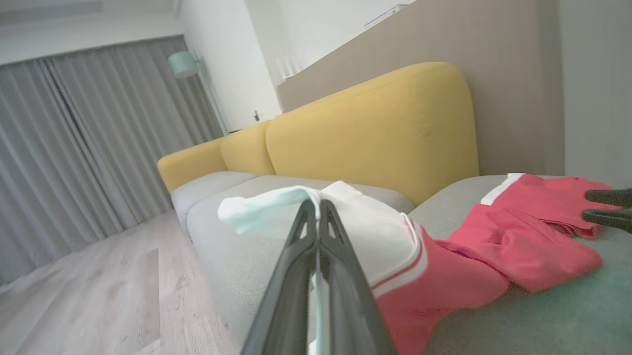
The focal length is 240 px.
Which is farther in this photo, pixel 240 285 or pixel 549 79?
pixel 549 79

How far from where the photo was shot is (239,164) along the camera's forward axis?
2.11m

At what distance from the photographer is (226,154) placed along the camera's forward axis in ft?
7.83

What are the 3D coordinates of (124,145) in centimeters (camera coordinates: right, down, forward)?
(-223.5, -37.3, 279.5)

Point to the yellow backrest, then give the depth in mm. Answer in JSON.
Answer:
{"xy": [374, 128], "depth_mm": 796}

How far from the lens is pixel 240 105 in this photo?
2.48m

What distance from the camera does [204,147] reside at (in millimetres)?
2500

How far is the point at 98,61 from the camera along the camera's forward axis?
2.62 meters

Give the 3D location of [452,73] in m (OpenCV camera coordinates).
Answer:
(0.421, -0.321, 0.750)

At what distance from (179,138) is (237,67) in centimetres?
148.6

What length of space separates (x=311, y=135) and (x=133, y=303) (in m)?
1.25

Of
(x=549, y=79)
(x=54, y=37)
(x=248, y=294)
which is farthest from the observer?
(x=54, y=37)

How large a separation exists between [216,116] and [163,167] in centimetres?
121.6

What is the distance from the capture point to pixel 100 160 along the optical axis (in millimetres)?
2673

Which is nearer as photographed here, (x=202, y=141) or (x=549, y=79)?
(x=549, y=79)

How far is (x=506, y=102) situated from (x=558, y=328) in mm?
751

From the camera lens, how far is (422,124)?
2.254 ft

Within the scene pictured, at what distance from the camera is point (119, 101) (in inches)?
108.15
